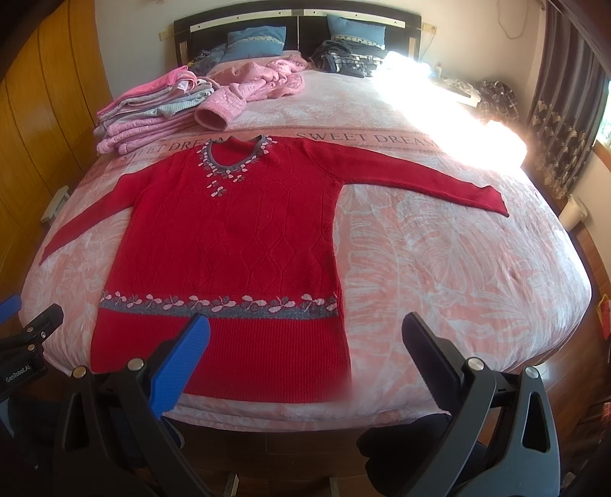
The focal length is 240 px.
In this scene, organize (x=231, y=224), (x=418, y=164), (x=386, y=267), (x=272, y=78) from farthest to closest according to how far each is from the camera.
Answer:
1. (x=272, y=78)
2. (x=418, y=164)
3. (x=231, y=224)
4. (x=386, y=267)

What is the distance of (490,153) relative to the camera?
23.61 inches

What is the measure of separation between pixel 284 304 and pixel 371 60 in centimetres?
150.1

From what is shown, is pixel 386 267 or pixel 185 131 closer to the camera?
pixel 386 267

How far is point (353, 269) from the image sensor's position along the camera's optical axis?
0.332 metres

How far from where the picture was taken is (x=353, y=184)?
0.446 meters

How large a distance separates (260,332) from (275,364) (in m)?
0.046

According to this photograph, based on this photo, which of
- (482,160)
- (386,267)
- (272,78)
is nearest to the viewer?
(386,267)

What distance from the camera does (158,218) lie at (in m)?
0.386

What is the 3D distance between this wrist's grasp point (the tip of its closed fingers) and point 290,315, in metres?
0.170

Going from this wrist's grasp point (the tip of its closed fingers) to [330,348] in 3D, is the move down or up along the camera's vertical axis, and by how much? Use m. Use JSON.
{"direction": "down", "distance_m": 0.080}

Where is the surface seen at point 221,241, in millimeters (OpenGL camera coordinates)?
(-136, 15, -357)

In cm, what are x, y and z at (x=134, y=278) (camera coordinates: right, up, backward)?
(-28.8, -4.6, -31.2)

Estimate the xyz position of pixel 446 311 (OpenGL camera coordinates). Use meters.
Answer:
(0.200, -0.087, -0.284)

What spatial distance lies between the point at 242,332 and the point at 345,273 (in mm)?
161

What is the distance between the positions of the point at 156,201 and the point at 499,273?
690mm

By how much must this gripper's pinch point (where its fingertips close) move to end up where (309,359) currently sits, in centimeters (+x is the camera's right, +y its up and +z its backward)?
(0.2, -9.1, -12.4)

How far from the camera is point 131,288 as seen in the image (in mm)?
302

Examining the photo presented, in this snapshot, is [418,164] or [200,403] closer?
[200,403]

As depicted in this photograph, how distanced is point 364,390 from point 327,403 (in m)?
0.046

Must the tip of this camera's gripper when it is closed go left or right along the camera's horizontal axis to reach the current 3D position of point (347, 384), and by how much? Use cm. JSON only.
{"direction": "right", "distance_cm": 4.5}

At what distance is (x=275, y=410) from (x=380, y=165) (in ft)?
1.620

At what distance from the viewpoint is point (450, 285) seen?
0.311 metres

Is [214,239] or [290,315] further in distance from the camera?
[214,239]

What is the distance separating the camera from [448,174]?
483mm

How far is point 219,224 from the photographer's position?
1.237 feet

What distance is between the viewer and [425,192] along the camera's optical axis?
0.429 metres
